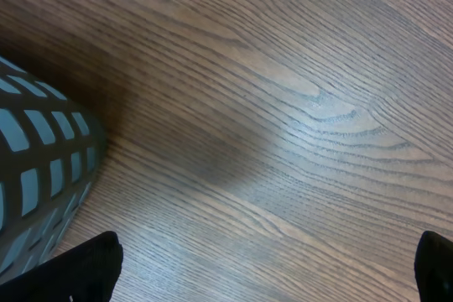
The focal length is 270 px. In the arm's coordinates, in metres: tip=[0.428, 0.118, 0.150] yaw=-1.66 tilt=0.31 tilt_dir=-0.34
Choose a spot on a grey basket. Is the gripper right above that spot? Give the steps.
Grey basket: pixel (44, 132)
Spot straight below the gripper: (240, 161)
Offset right in the image ≈ -0.102 m
Offset up in the image ≈ 0.035 m
Image right, in the arm's axes = (cos(yaw), sin(yaw)) = (cos(-1.66), sin(-1.66)) = (-0.089, -0.996)
Image up, in the arm's axes = (-sin(yaw), cos(yaw)) = (0.996, -0.089)
Move = offset right · image right + offset up · image up = -0.102 · (-0.089, -0.996) + 0.035 · (0.996, -0.089) = (0.044, 0.098) m
Goal = tip + move = (0.428, 0.118) + (0.044, 0.098) = (0.472, 0.216) m
Distance to move = √(0.044² + 0.098²) = 0.107 m
Lined up (within 0.02 m)? 0.107 ≥ 0.02, so no
